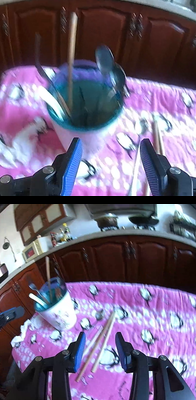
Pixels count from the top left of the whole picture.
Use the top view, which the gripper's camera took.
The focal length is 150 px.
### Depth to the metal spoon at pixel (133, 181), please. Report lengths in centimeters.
Looks like 23.9 cm.

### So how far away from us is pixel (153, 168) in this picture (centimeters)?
It's roughly 7.8 cm from the lens.

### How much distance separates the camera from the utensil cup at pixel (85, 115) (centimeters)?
24.6 cm, roughly.

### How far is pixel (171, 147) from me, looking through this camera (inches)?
11.7 in, roughly.

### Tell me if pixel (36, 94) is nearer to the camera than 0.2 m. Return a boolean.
False

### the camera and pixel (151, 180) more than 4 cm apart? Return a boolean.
True

